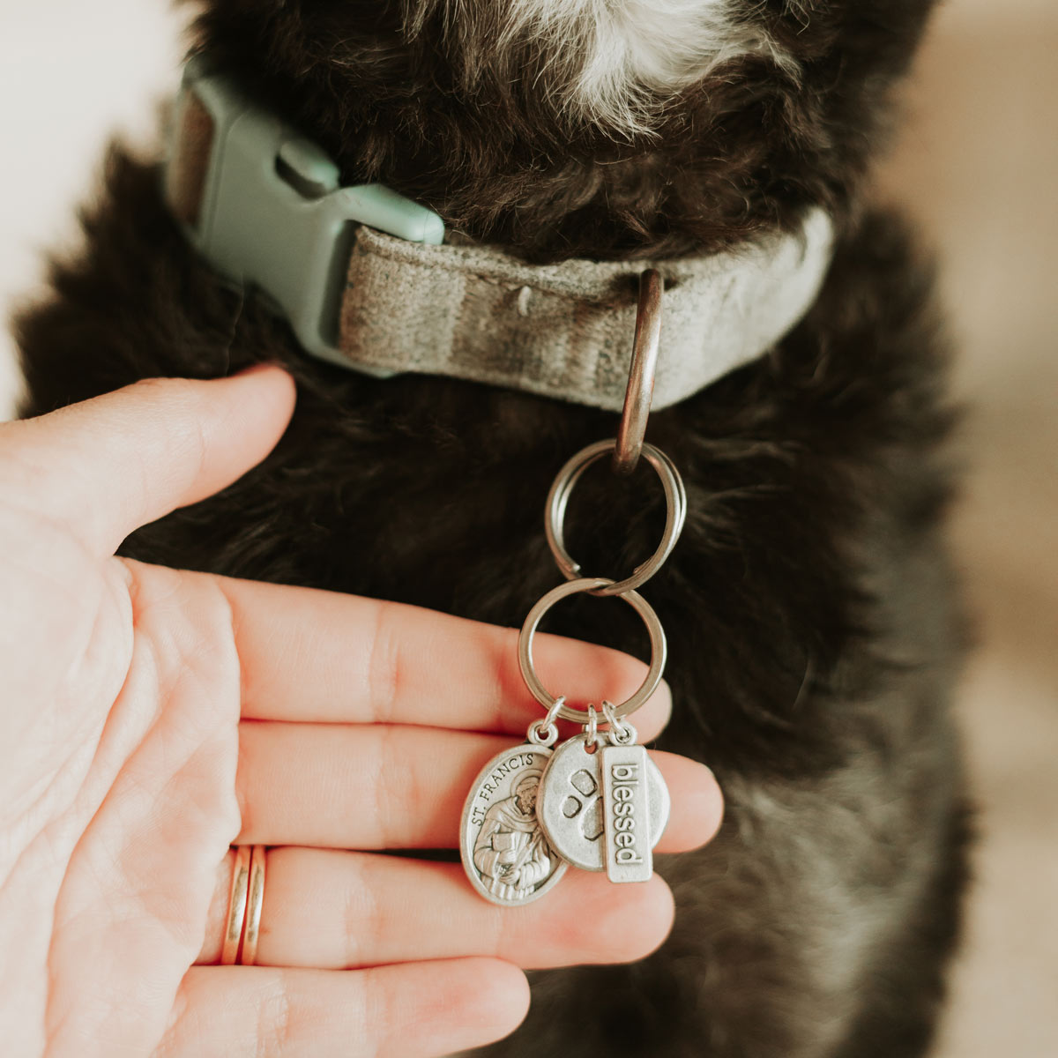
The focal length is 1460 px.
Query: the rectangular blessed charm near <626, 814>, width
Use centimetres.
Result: Roughly 0.6 cm.
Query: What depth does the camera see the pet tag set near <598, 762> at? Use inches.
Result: The depth is 7.8 in.
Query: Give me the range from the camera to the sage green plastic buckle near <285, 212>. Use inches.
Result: Maybe 7.7 in.
